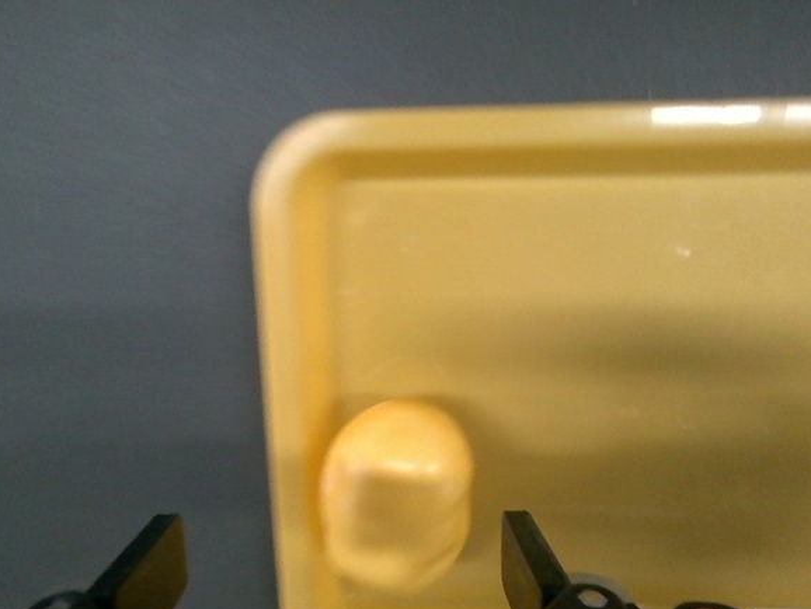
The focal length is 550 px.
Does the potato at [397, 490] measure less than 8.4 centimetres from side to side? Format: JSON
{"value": true}

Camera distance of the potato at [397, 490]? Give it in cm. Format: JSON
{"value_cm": 21.2}

